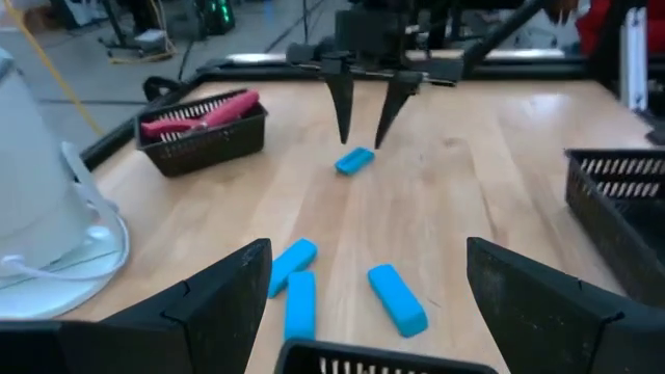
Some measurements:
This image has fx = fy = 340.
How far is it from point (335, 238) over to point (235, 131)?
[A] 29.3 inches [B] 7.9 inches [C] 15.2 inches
B
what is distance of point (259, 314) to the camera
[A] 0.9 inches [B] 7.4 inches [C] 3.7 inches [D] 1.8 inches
C
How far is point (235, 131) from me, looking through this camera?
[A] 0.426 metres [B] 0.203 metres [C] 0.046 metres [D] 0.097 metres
A
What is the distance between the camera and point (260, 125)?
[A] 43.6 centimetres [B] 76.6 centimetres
A
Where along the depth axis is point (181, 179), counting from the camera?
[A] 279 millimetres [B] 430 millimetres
B
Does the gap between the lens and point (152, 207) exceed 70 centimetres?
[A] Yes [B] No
B
